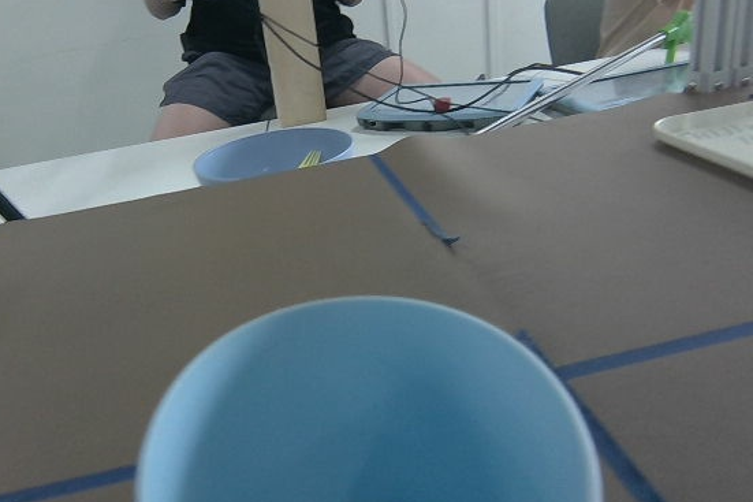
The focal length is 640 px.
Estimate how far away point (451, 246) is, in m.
0.454
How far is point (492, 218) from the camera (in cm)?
49.2
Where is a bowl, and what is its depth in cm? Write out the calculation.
Pixel: (271, 152)
Endpoints: (195, 167), (350, 136)
Size in pixels = √((350 - 195)² + (167 - 136)²) = 158 px
Actual size ≈ 19.5 cm
Distance from the camera = focal length × actual size / size in pixels = 640 × 19.5 / 158 = 79.0 cm
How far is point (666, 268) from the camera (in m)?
0.389
